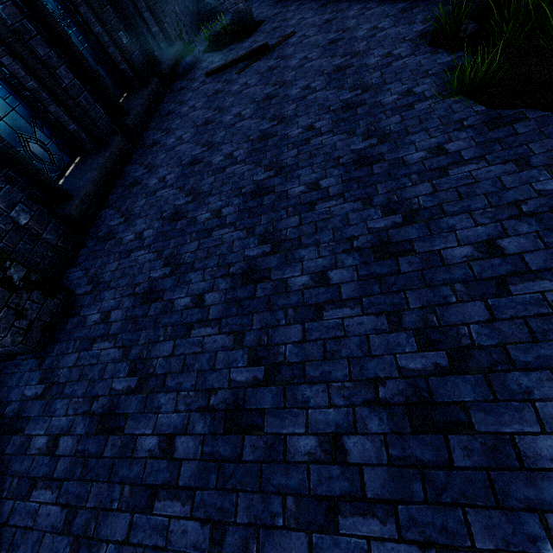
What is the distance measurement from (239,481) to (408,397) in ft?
4.71

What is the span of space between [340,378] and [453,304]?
1106 millimetres

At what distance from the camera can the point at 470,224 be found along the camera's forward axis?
261cm

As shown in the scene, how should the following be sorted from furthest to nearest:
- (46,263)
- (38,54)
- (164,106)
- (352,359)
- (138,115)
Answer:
(164,106) > (138,115) > (38,54) > (46,263) > (352,359)

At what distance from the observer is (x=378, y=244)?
2.86 meters

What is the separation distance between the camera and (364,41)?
561 centimetres

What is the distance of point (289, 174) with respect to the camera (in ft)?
13.3

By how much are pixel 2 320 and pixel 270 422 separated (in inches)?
145

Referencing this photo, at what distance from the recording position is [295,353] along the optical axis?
2535mm

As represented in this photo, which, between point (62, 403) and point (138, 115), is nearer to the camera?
point (62, 403)

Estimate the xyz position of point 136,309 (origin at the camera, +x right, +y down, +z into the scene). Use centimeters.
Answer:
(-185, 44, 365)

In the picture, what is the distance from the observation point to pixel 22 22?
4.84m

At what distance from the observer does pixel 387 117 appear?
3.97m

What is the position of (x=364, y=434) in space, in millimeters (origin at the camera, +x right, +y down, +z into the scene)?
(639, 1150, 2016)

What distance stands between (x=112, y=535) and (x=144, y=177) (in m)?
5.71

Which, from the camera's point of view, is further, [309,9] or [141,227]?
[309,9]

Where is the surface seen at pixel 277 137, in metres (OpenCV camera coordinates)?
(0.02, -2.39, 4.76)

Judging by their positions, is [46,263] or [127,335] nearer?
[127,335]

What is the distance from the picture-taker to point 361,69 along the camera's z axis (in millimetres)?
5016

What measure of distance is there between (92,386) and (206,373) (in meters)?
1.53

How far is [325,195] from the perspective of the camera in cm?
354

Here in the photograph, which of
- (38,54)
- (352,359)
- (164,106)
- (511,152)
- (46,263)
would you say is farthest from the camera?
(164,106)

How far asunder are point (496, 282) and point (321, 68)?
18.1 ft
